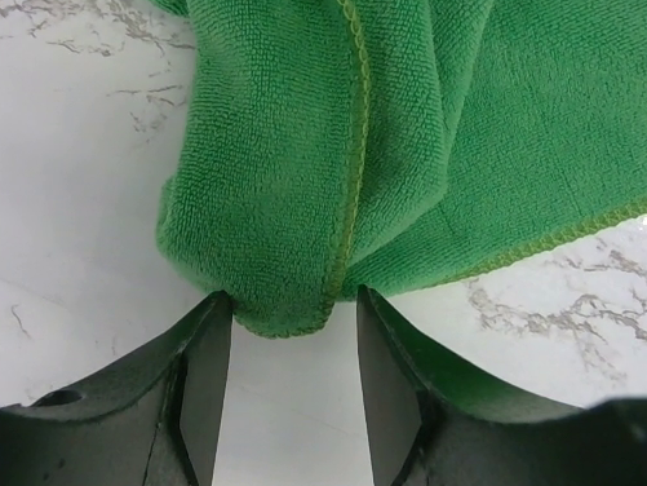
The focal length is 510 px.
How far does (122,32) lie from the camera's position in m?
0.161

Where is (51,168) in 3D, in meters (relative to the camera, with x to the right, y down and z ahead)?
(-0.093, -0.025, 0.168)

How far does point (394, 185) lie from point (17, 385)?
0.153 m

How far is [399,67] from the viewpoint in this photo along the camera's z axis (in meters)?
0.129

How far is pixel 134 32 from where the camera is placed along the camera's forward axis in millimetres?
161

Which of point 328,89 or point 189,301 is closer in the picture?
point 328,89

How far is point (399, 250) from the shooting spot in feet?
0.517

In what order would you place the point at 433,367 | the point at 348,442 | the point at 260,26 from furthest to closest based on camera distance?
the point at 348,442 → the point at 260,26 → the point at 433,367

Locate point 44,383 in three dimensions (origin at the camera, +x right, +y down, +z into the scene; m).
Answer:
(-0.101, 0.051, 0.178)

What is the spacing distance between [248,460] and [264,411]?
19 millimetres

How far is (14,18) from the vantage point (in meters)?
0.162

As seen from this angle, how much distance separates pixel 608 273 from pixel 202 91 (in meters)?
0.137

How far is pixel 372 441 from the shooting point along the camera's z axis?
0.395 ft

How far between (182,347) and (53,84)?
0.387ft

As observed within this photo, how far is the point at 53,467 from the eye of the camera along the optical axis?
0.154ft

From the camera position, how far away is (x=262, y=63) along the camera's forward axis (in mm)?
129

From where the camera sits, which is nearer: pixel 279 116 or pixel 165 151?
pixel 279 116

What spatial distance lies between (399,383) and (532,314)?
98 mm

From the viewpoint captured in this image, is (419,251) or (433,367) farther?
(419,251)

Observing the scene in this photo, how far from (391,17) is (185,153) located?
0.064 metres

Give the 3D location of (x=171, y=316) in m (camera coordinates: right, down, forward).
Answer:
(-0.053, 0.025, 0.173)

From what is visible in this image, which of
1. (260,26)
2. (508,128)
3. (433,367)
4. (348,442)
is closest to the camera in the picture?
(433,367)

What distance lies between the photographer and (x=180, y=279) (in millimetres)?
171
